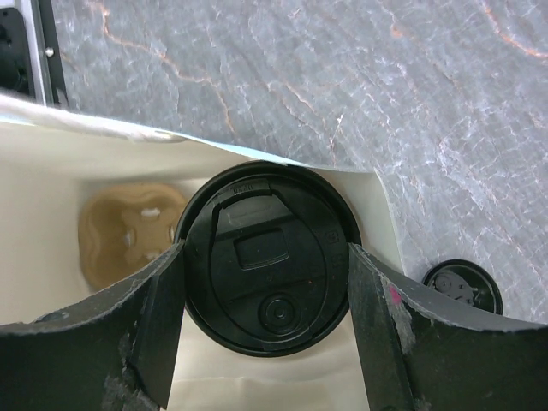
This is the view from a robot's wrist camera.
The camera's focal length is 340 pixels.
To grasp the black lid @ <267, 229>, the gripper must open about 7.0 centimetres.
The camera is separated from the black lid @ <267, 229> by 14.0 centimetres.
